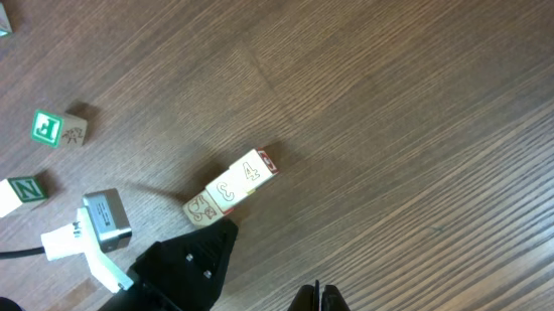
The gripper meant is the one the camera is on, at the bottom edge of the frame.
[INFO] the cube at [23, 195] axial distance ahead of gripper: 21.8 cm.
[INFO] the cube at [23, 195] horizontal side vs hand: Left.
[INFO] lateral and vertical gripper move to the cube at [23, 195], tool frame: Left by 30.1 cm; down by 7.9 cm.
